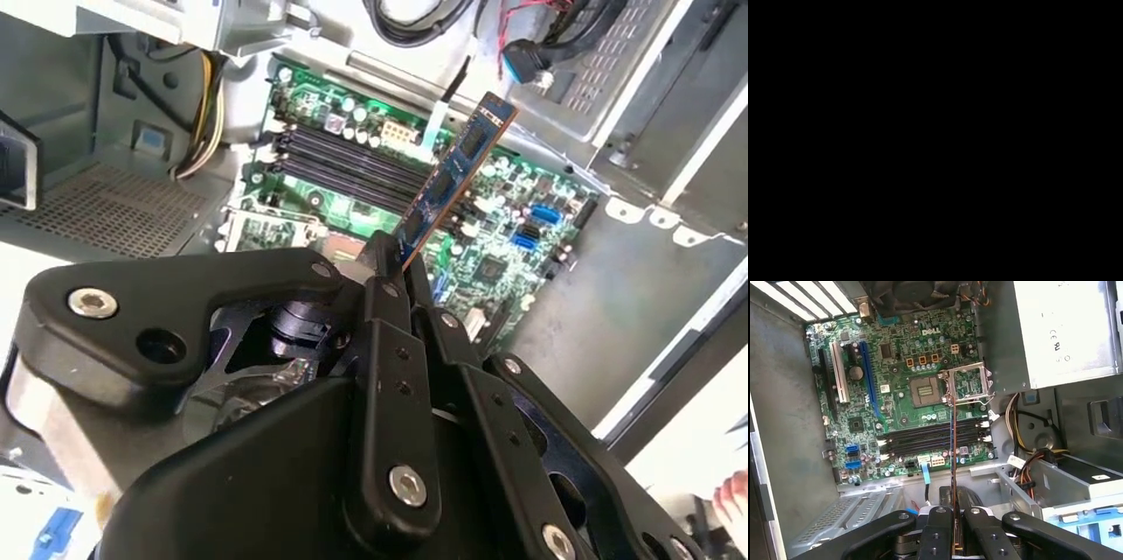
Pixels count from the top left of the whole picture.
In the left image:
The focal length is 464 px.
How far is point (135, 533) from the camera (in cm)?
4.9
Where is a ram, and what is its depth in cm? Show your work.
Location: (458, 174)
Edges: (401, 251), (503, 101)
Size in pixels = √((503 − 401)² + (251 − 101)²) = 181 px
Real size ≈ 5.4 cm
Distance = focal length × real size / size in pixels = 464 × 5.4 / 181 = 13.8 cm
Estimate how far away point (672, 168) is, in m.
0.290
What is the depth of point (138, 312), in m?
0.073
